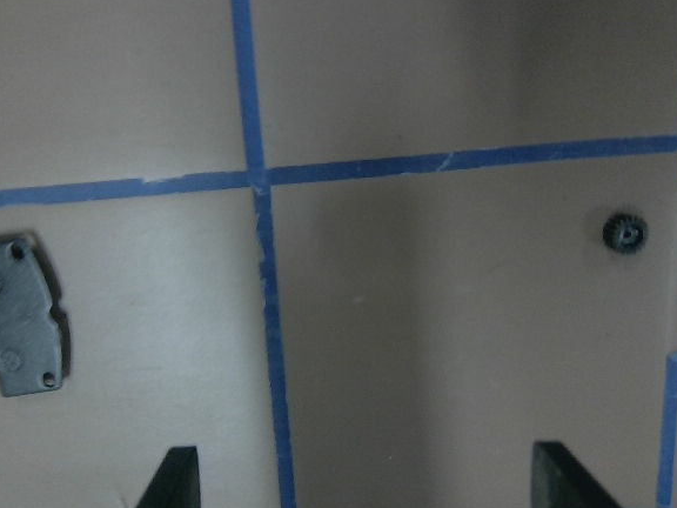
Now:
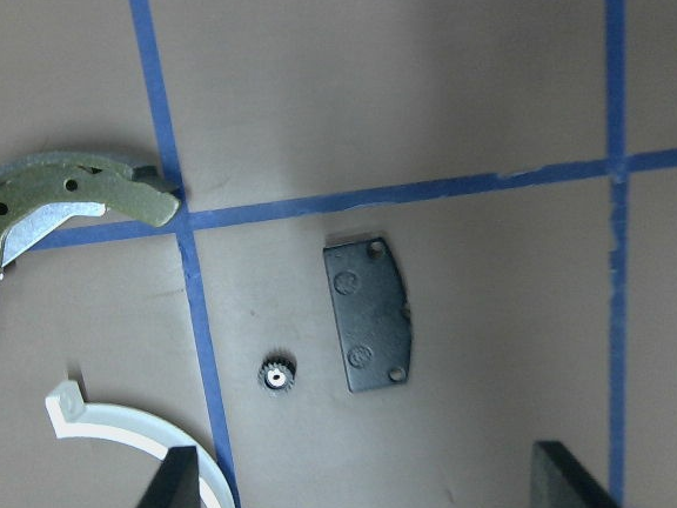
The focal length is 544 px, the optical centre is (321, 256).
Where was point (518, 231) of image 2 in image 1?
[176, 239]
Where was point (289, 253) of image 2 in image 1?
out of view
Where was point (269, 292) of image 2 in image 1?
out of view
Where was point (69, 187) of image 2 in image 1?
out of view
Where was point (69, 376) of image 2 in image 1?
out of view
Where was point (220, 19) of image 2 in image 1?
out of view
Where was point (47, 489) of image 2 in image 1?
out of view
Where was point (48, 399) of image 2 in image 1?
out of view
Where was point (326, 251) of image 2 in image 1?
out of view
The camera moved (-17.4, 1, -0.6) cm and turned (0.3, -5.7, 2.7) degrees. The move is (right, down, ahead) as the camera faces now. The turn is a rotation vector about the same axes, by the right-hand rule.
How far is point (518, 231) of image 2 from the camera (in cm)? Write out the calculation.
Same point in image 1: (176, 239)
Lens distortion: small
With the camera's turn undone = (176, 239) rotated by (-0.3, 5.7, -2.7) degrees = (232, 248)
Shift in x = 232 - 518 = -286 px
Pixels from centre = 232 - 321 = -89 px
Depth = (focal length × move right - pixels from centre × move ahead) / shift = (544 × (-17.4) - (-89) × (-0.6)) / (-286) = (-9465.6 - 53.4) / (-286) = -9519 / (-286) = 33.3 cm
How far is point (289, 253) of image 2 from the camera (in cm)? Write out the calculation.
Same point in image 1: out of view, so can't triangulate
Depth by eye ≈ 33.9 cm
